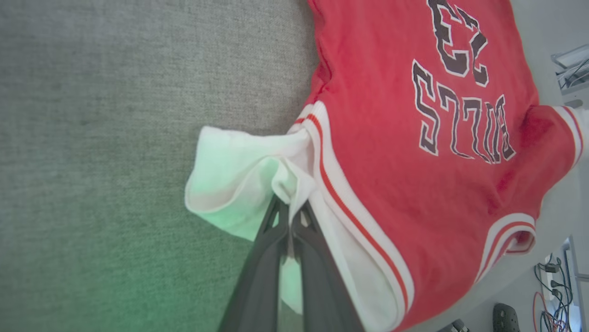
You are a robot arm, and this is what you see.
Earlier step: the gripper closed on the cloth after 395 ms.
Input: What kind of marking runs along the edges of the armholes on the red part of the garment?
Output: The armhole edges have white bands with a red stripe.
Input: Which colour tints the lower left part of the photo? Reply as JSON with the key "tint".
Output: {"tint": "green"}
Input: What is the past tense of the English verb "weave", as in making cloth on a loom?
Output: The past tense of "weave" is "wove".
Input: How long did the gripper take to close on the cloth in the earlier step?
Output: The gripper took 395 ms to close on the cloth.
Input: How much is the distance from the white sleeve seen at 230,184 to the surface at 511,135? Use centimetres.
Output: Straight line: 30.6 centimeters.
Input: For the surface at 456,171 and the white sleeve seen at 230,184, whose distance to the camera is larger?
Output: The surface at 456,171 lies farther out.
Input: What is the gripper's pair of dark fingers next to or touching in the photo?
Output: The dark fingers are at the bunched white fabric of the garment.
